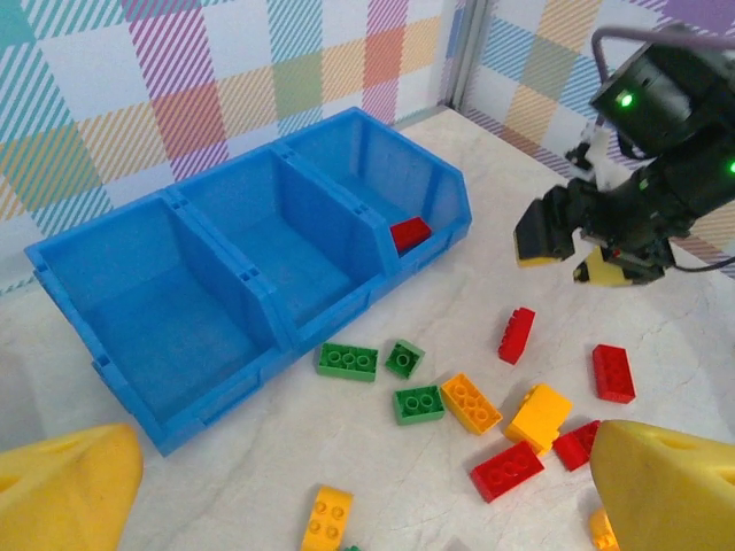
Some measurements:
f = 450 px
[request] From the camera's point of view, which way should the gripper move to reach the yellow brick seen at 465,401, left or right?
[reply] right
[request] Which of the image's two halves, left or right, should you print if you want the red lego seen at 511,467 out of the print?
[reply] left
